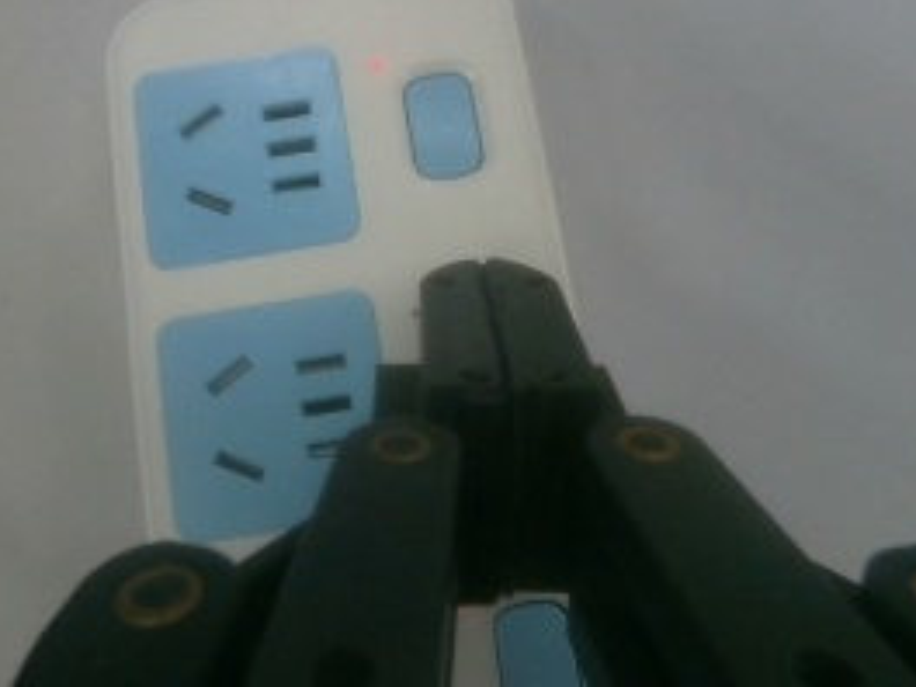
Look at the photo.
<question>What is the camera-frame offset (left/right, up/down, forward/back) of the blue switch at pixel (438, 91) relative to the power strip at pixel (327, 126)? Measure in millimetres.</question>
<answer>18 millimeters to the right, 6 millimeters up, 1 millimeter forward.</answer>
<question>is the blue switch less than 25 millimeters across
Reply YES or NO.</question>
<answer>YES.</answer>
